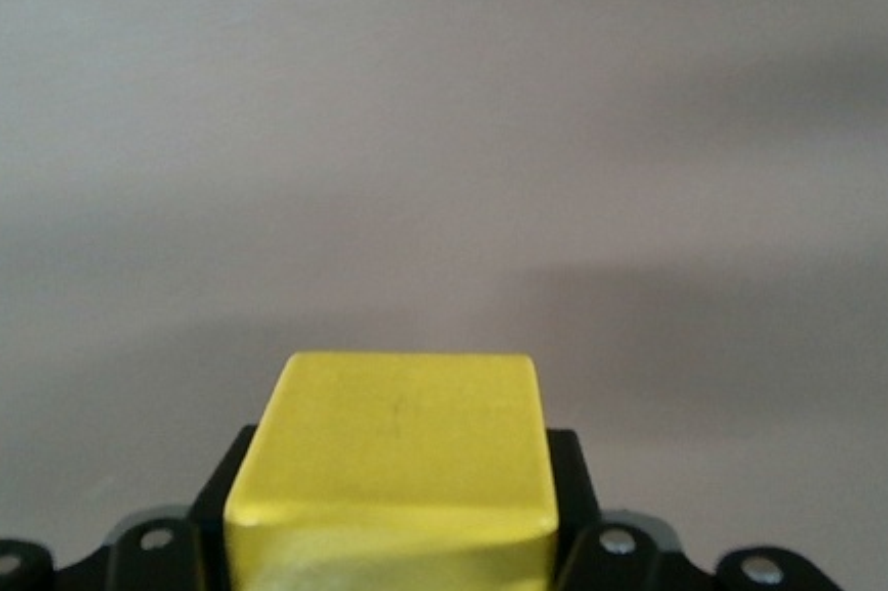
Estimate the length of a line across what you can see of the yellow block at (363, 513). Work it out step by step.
Physical size ≈ 4.8 cm
Opposite edges: (226, 513), (555, 513)
Size in pixels = 555 − 226 = 329 px
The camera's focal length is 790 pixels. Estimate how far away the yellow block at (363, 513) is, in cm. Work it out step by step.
Distance = focal length × physical size / size in pixels = 790 × 4.8 / 329 = 11.5 cm
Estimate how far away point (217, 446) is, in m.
0.282
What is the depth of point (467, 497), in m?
0.116
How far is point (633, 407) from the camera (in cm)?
26.6
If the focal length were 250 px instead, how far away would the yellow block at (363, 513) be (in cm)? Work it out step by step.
Distance = focal length × physical size / size in pixels = 250 × 4.8 / 329 = 3.6 cm
